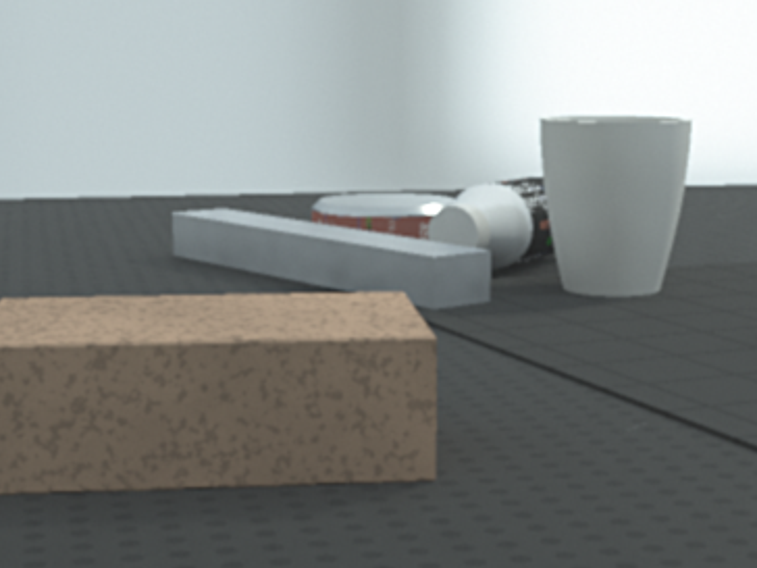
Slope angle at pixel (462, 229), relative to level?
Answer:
Roughly 89°
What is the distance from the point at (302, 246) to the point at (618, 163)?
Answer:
Roughly 6.7 inches
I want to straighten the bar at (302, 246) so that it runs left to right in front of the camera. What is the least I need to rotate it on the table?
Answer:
Roughly 52°
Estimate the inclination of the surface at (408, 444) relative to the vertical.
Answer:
Roughly 0°
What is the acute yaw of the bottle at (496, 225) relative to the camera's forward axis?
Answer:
Roughly 32°
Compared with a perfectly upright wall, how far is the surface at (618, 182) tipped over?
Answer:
Roughly 8°
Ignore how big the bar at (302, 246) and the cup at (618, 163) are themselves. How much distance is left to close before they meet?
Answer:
Roughly 1.7 inches
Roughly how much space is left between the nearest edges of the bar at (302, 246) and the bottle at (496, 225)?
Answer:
Roughly 1.1 inches
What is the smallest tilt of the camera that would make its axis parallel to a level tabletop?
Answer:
Roughly 9°
